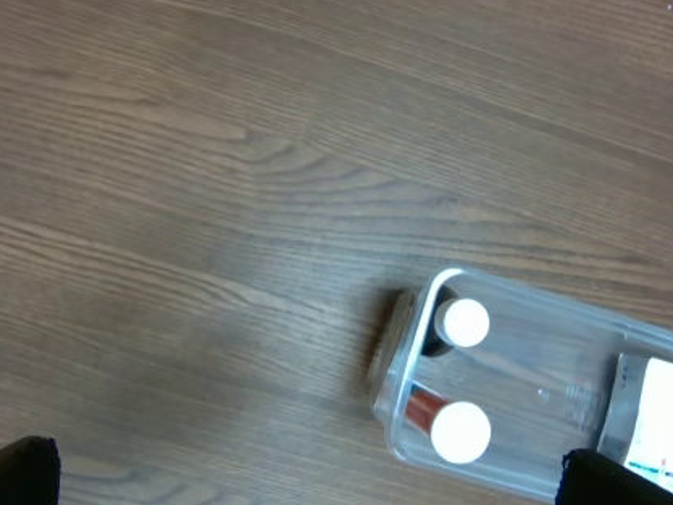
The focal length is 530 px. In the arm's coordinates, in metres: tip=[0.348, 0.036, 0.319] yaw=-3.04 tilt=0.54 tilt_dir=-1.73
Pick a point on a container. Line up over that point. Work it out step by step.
Container: pixel (533, 375)
Spot straight below the gripper: (243, 350)
Gap right in the picture: about 0.247 m
Gap up in the picture: about -0.021 m
Picture right, in the arm's axes = (cos(yaw), sin(yaw)) = (cos(-3.04), sin(-3.04)) = (-0.995, -0.101)
Picture up, in the arm's axes = (-sin(yaw), cos(yaw)) = (0.101, -0.995)
Move = gap right * picture right + gap up * picture up = 0.247 * (-0.995, -0.101) + (-0.021) * (0.101, -0.995) = (-0.248, -0.004) m
New position = tip + move = (0.348, 0.036) + (-0.248, -0.004) = (0.100, 0.032) m
Length of the move = sqrt((-0.248)^2 + (-0.004)^2) = 0.248 m
Lined up already (within 0.02 m)? 0.248 >= 0.02, so no
